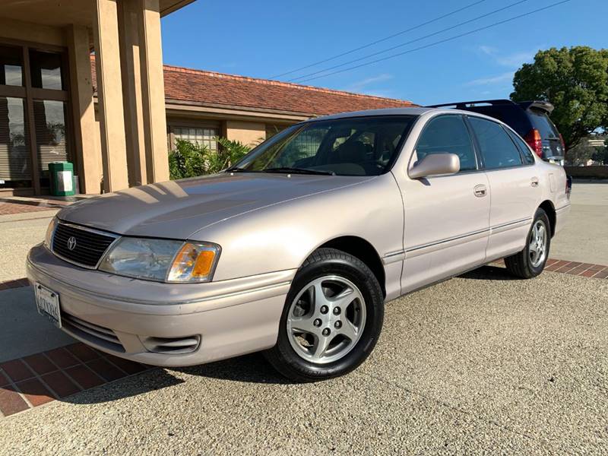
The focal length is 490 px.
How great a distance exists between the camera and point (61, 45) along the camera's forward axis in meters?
13.3

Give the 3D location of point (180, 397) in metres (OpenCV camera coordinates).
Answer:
(-0.66, 0.91, 2.61)

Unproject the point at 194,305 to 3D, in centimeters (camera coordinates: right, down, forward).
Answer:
(-50, 35, 222)

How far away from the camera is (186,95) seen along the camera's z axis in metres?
15.0

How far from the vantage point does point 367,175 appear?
323 cm

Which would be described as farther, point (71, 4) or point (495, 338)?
point (71, 4)

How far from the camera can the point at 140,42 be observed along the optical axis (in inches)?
409

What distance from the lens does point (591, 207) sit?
11.6 meters

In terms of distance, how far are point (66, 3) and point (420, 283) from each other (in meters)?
11.7

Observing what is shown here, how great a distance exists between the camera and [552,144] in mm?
8008

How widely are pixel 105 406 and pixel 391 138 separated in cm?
249

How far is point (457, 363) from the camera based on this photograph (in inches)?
118

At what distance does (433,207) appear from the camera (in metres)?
3.35

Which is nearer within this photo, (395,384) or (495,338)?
(395,384)

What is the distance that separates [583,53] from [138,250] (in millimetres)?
37271

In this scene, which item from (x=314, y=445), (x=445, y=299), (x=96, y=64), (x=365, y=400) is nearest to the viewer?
(x=314, y=445)

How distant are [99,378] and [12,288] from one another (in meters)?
2.35

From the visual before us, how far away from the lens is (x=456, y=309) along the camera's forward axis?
400 centimetres

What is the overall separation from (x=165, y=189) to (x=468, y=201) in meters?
2.21

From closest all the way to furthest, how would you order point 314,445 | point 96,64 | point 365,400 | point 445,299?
point 314,445, point 365,400, point 445,299, point 96,64

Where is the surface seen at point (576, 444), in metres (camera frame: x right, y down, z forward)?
(1.21, 0.96, 2.17)

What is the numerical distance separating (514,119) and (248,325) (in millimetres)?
6678

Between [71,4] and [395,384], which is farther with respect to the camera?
[71,4]
